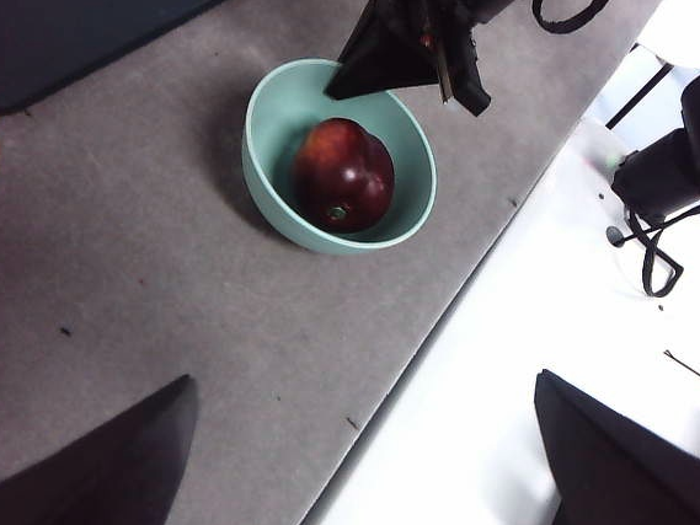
The spot at (268, 428) is at a depth of 305 mm.
Given the spot at (534, 279) and the spot at (11, 406), the farther one from the lens is the spot at (534, 279).
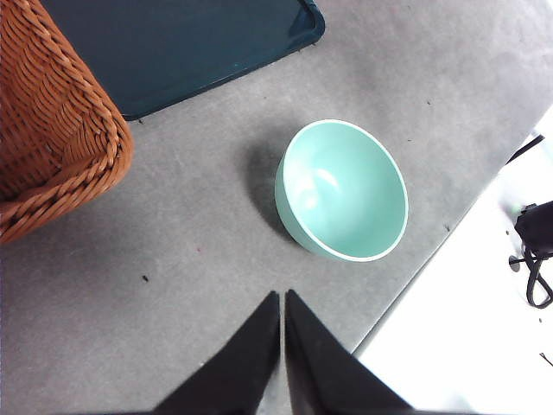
The spot at (532, 365) is at a depth of 429 mm.
Given the spot at (4, 71) and the spot at (401, 145), the farther one from the lens is the spot at (401, 145).
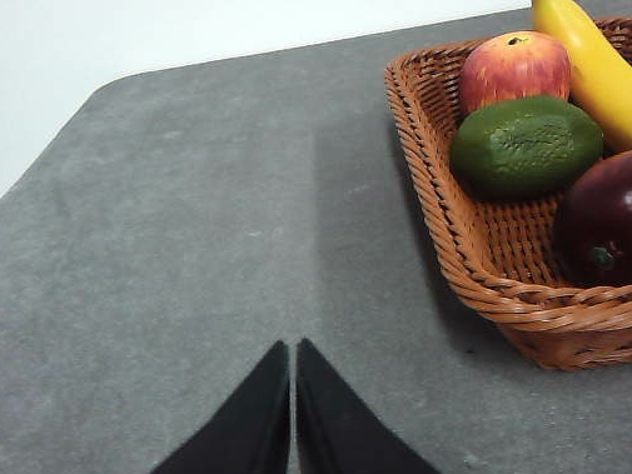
The spot at (31, 53) is at a depth of 695 mm.
Given the spot at (437, 299) and the spot at (110, 171), the farther one from the lens is the spot at (110, 171).
